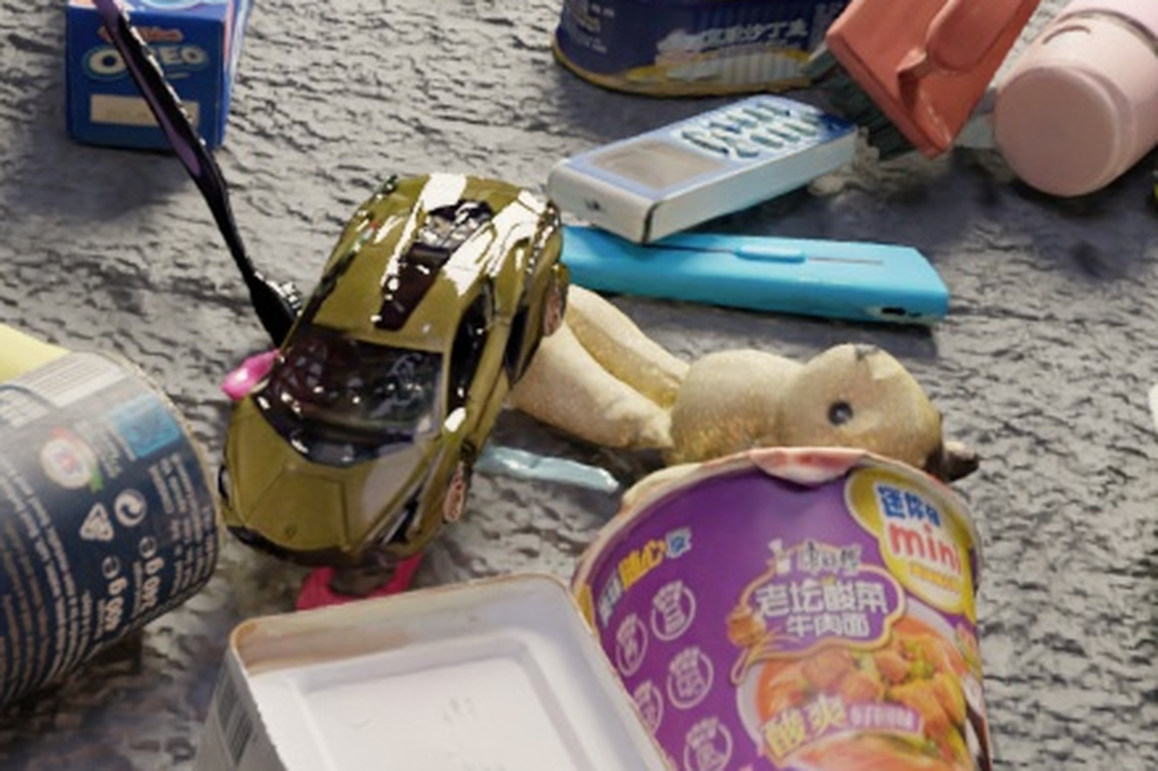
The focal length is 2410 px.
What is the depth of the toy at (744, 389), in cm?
73.4
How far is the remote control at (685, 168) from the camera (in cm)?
87.1
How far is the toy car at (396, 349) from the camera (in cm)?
70.0
